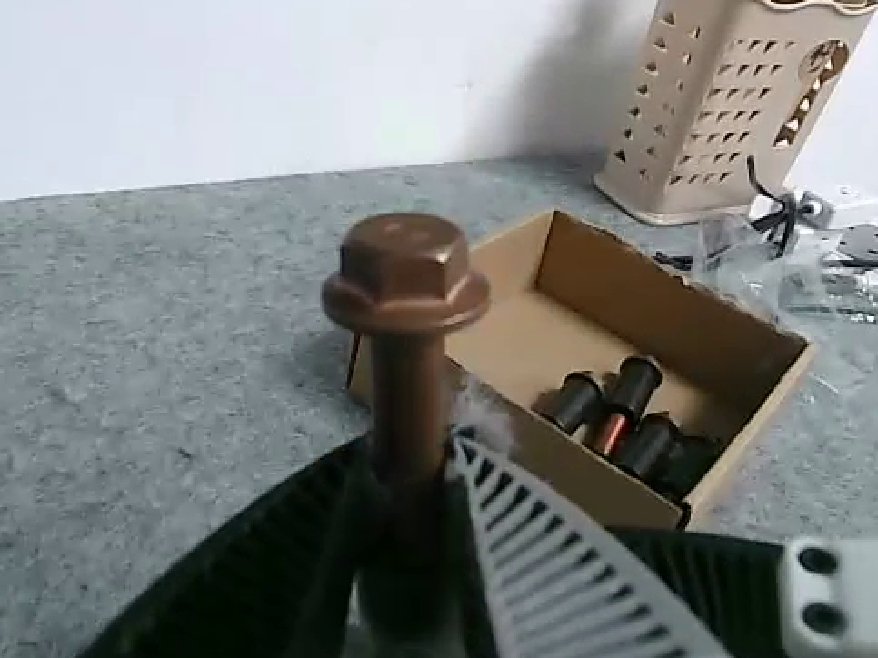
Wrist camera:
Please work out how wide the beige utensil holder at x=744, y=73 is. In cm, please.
Best guess: 13.2 cm.

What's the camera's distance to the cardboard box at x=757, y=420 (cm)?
Looks like 30.5 cm.

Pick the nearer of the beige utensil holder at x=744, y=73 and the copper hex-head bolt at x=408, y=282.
The copper hex-head bolt is closer to the camera.

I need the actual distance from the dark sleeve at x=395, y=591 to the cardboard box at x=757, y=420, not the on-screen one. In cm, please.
Just about 22.1 cm.

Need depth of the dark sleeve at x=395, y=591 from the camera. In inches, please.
Around 4.9 in.

